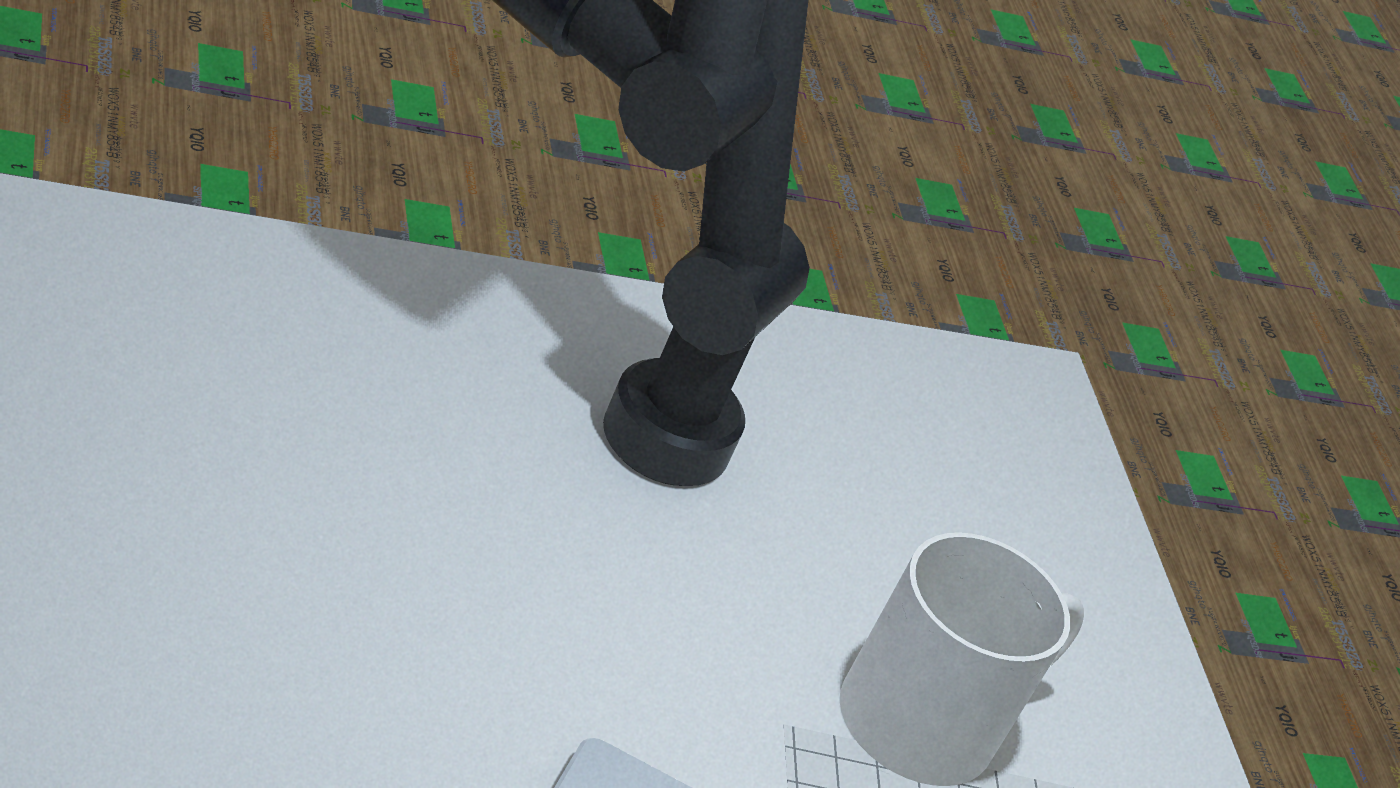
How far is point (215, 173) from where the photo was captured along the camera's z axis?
272.0cm

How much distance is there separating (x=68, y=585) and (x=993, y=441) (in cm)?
58.0

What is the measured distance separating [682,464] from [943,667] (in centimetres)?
21.2

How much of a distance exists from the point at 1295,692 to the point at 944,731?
1517 mm

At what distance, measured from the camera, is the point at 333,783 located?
3.794 ft

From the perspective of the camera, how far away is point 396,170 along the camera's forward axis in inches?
111.55

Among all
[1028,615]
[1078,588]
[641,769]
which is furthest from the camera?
[1078,588]

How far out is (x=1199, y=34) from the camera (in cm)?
375.1

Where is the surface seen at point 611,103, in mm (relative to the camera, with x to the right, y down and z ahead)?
(-108, -354, 3081)

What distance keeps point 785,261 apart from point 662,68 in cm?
15.9

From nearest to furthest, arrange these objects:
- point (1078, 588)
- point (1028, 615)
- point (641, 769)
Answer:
point (641, 769) < point (1028, 615) < point (1078, 588)

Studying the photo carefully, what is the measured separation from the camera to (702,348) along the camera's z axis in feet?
4.372

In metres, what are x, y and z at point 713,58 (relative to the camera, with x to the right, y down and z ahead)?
(0.007, -0.162, 1.219)

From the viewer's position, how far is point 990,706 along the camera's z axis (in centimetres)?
124.9

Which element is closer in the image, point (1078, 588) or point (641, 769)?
point (641, 769)

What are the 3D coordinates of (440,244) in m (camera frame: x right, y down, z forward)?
(-0.283, -0.163, 2.760)

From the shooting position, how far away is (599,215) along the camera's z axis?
9.513 ft

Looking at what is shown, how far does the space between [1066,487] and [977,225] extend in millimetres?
1671

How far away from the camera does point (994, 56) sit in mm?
3491

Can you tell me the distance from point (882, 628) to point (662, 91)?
0.952 ft

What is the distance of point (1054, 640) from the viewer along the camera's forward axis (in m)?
1.268

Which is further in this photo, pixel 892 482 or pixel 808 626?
pixel 892 482
